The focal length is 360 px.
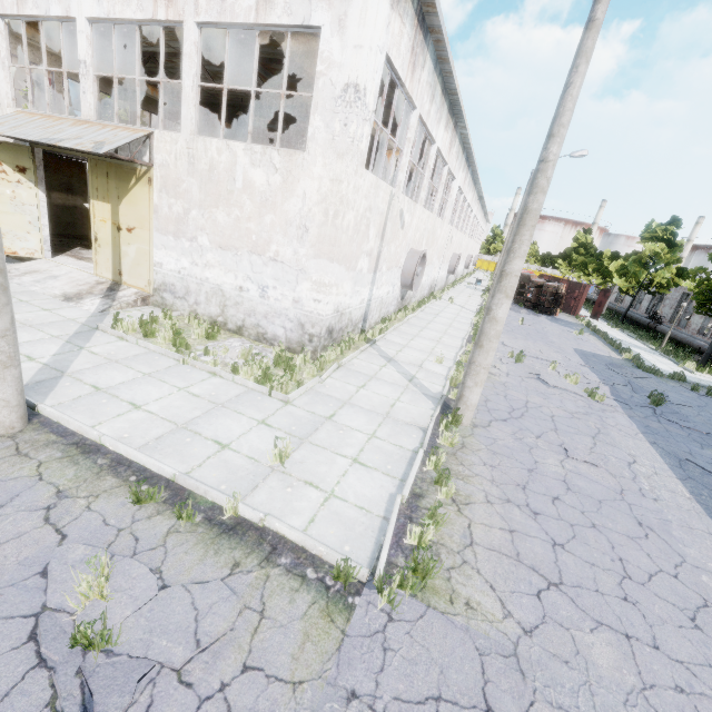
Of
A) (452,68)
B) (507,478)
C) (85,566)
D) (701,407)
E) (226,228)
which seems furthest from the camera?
(701,407)

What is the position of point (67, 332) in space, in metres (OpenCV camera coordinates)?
(-7.35, -0.61, 9.06)

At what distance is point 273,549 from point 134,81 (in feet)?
76.6

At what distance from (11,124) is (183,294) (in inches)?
289

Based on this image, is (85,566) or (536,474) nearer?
(85,566)

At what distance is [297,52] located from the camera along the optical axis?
33.8 ft

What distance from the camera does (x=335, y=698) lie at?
3.16m

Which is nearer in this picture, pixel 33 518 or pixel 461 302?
pixel 33 518

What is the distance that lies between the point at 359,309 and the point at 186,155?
7.02 meters

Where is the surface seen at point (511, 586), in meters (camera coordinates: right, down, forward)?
(2.00, 2.98, 4.59)

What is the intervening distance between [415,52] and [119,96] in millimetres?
18955

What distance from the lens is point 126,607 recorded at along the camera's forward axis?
348 cm

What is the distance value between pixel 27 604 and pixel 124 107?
3675 centimetres

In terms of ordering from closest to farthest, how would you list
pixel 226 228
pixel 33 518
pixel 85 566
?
pixel 85 566 → pixel 33 518 → pixel 226 228

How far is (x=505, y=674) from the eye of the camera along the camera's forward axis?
3.61 m

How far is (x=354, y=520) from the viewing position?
5.12m

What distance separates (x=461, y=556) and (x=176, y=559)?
3616 mm

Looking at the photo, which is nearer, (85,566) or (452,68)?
(85,566)

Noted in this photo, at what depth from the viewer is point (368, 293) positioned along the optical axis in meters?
13.2

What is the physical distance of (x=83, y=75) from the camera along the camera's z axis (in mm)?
10938

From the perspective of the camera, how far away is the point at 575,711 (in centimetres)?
343

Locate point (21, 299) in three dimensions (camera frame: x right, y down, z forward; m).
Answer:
(-9.85, -1.66, 10.49)

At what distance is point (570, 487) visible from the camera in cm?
697
